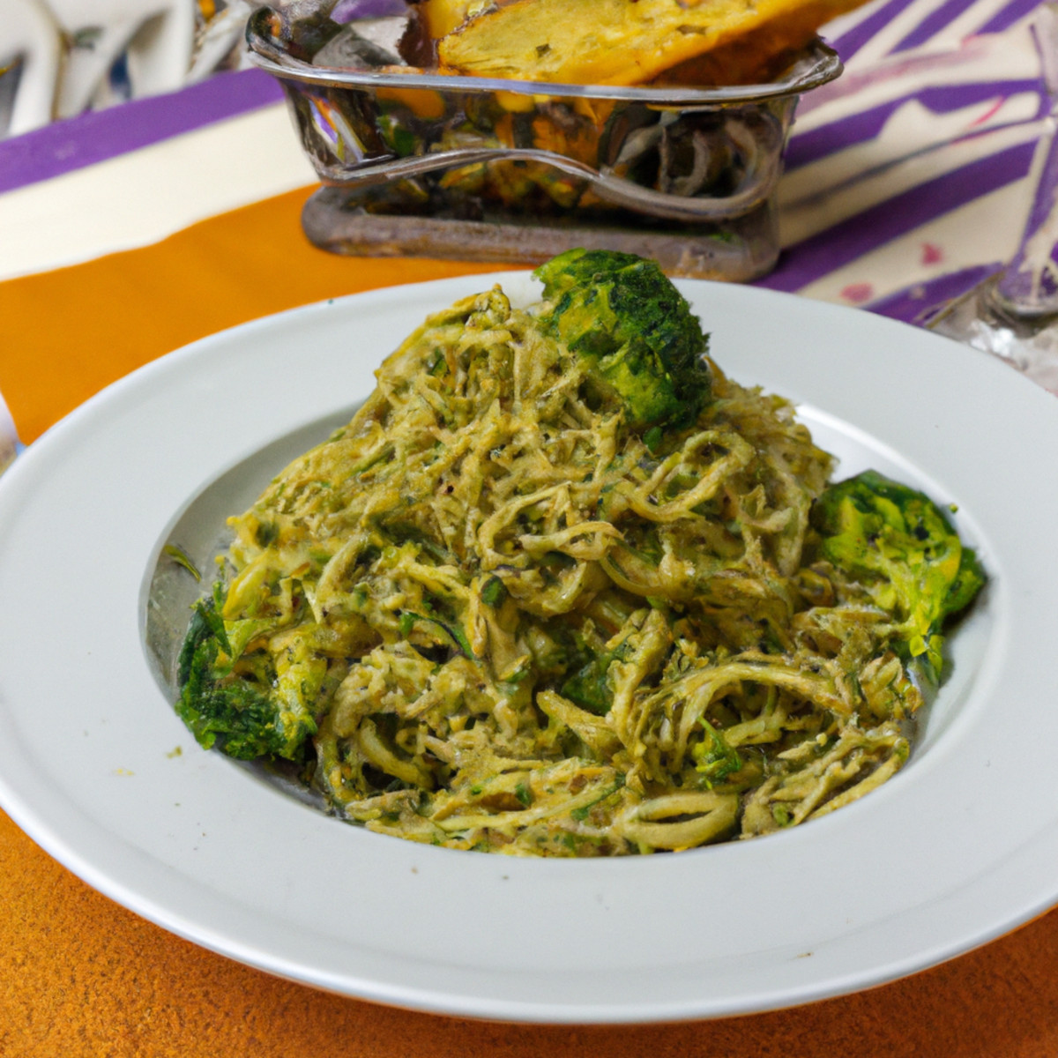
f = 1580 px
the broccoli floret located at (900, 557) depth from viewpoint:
0.313 metres.
